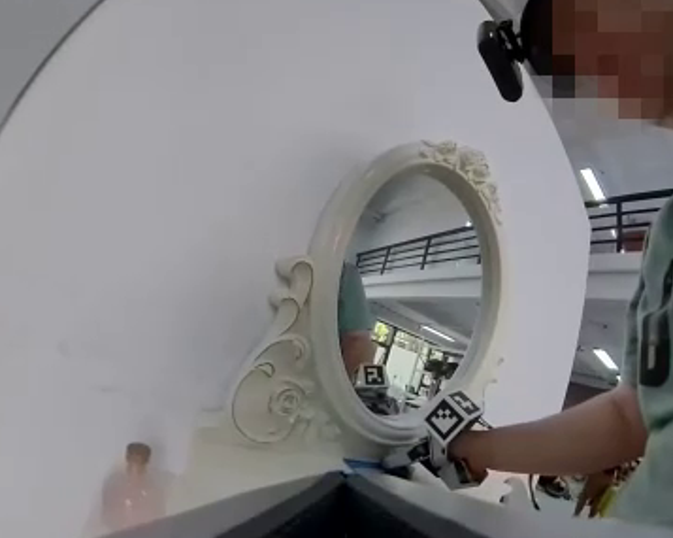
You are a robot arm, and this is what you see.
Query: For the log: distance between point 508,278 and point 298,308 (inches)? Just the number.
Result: 23.2
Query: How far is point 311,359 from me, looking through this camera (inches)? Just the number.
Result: 17.8
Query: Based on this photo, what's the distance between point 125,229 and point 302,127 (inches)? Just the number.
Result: 13.7
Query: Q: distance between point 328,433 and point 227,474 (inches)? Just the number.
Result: 7.6
